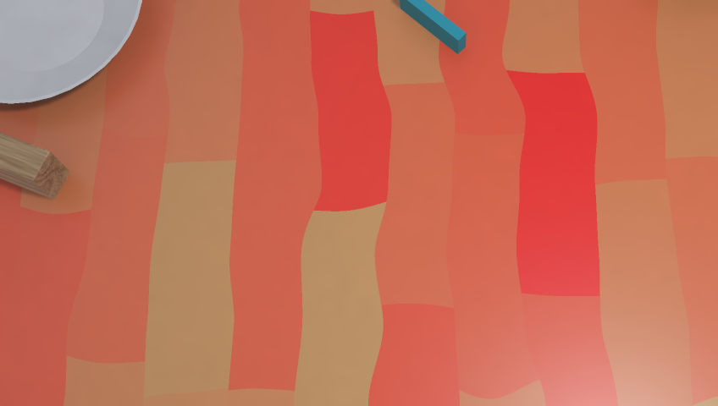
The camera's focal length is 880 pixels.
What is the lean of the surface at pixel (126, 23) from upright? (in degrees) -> About 58 deg.
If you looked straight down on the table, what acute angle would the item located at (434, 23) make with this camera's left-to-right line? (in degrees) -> About 45 deg.
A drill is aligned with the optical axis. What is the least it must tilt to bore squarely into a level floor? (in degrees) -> About 21 deg.
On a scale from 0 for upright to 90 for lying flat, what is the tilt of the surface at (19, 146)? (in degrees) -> About 90 deg.
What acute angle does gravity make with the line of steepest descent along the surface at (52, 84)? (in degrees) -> About 57 deg.
